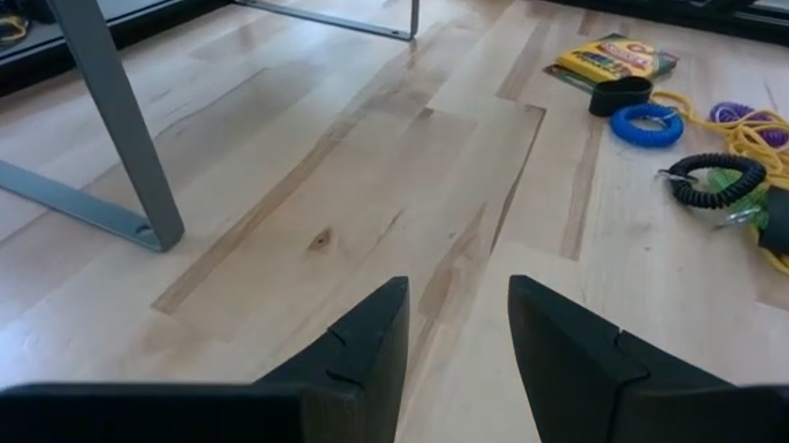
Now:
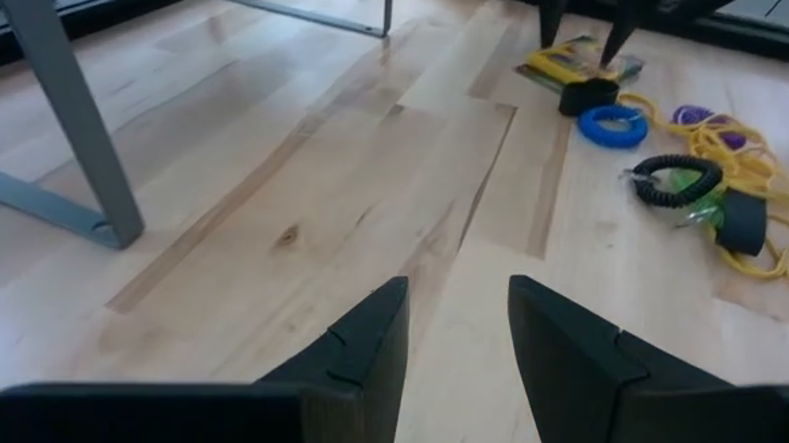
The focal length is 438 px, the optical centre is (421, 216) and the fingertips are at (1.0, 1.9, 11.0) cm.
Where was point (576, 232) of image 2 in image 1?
[611, 234]
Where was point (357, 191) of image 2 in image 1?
[388, 195]
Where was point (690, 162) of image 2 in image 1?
[729, 161]
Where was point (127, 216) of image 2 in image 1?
[168, 219]
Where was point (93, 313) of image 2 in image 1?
[139, 313]
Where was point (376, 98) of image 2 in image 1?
[404, 102]
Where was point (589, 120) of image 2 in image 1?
[621, 120]
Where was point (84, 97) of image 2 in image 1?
[129, 103]
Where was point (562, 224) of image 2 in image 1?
[596, 226]
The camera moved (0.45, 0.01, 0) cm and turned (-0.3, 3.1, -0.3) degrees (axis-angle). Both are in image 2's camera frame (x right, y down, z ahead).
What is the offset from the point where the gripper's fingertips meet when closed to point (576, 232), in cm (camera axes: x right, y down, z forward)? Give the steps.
In image 1: (611, 234)
Lens distortion: small
Without the rotation = (611, 234) rotated by (0.3, -3.1, 0.3) degrees = (583, 232)
Shift in x = 583 - 576 = 7 px, too small to triangulate
Depth by eye ~ 24.7 cm
Right of the camera = (x - centre x) * depth / focal length = (576 - 421) * 24.7 / 438 = 8.7 cm
Down from the camera = (y - centre y) * depth / focal length = (232 - 216) * 24.7 / 438 = 0.9 cm
Offset = (right, down, depth) - fingertips = (8.7, 0.9, 24.7) - (1.0, 1.9, 11.0) = (7.7, -1.0, 13.7) cm
Is that point where the fingertips would close? no
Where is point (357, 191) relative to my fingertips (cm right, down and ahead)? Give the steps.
In image 1: (388, 195)
Lens distortion: small
Without the rotation = (388, 195) rotated by (0.3, -3.1, 0.3) degrees = (364, 192)
Shift in x = 364 - 357 = 7 px, too small to triangulate
Depth by eye ~ 25.4 cm
Right of the camera = (x - centre x) * depth / focal length = (357 - 421) * 25.4 / 438 = -3.7 cm
Down from the camera = (y - centre y) * depth / focal length = (191 - 216) * 25.4 / 438 = -1.4 cm
Offset = (right, down, depth) - fingertips = (-3.7, -1.4, 25.4) - (1.0, 1.9, 11.0) = (-4.7, -3.3, 14.4) cm
Is that point where the fingertips would close? no
